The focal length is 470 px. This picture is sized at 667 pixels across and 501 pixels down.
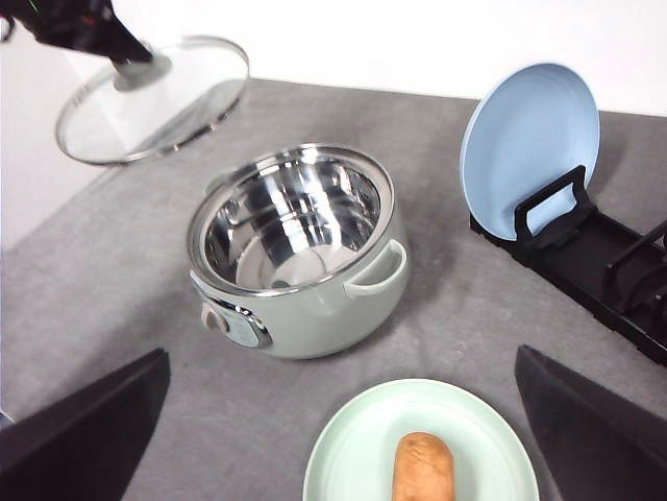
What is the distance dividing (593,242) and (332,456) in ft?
1.264

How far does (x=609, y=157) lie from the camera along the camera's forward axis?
0.659 metres

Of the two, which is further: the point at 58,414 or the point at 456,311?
the point at 456,311

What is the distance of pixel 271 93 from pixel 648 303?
2.653ft

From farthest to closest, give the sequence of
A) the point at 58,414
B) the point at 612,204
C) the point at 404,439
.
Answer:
the point at 612,204 → the point at 404,439 → the point at 58,414

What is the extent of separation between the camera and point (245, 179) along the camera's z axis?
0.578 m

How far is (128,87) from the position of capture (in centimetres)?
44.8

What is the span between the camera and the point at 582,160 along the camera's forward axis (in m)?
0.575

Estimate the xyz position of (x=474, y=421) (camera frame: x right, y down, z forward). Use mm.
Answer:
(124, 162, 446)

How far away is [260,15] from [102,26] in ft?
2.057

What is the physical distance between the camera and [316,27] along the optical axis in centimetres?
90.4

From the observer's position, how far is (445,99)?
850 mm

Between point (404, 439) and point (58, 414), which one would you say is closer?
point (58, 414)

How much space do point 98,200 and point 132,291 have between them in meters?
0.280

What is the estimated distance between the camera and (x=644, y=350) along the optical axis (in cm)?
46.3

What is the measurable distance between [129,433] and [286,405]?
0.440 meters

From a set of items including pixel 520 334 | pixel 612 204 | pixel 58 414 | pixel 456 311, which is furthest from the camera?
pixel 612 204

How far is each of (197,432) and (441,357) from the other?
0.908ft

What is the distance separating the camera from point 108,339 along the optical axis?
63.5 centimetres

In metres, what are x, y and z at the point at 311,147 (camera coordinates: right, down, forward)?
(-0.039, -0.125, 0.580)

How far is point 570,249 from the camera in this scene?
1.842 ft

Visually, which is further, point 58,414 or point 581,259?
point 581,259

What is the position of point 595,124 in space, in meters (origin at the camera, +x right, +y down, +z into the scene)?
(0.297, -0.146, 0.556)
